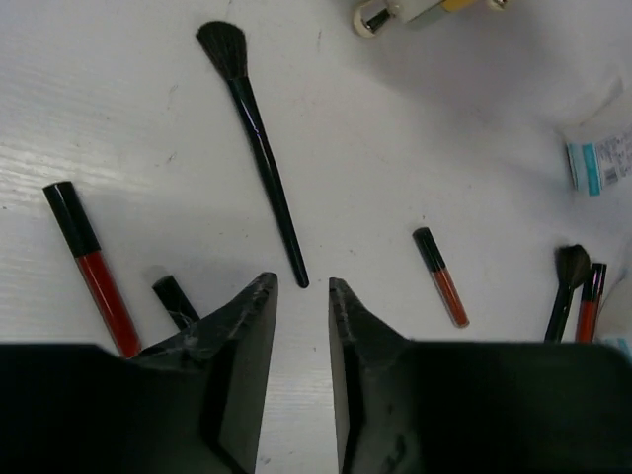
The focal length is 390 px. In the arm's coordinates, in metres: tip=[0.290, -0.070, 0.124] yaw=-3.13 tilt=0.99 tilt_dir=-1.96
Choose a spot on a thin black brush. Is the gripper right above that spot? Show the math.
Thin black brush: pixel (571, 259)
Spot straight below the gripper: (217, 265)
Gap right in the image ≈ 0.383 m
Gap up in the image ≈ -0.001 m
Image right, in the arm's axes = (cos(yaw), sin(yaw)) = (cos(-3.13), sin(-3.13)) = (-1.000, -0.012)
Image up, in the arm's axes = (-sin(yaw), cos(yaw)) = (0.012, -1.000)
Move = gap right * image right + gap up * image up = 0.383 * (-1.000, -0.012) + (-0.001) * (0.012, -1.000) = (-0.383, -0.004) m
New position = tip + move = (0.290, -0.070) + (-0.383, -0.004) = (-0.093, -0.074) m
Distance to move = sqrt((-0.383)^2 + (-0.004)^2) = 0.383 m
Lined up (within 0.02 m)? 0.383 >= 0.02, so no
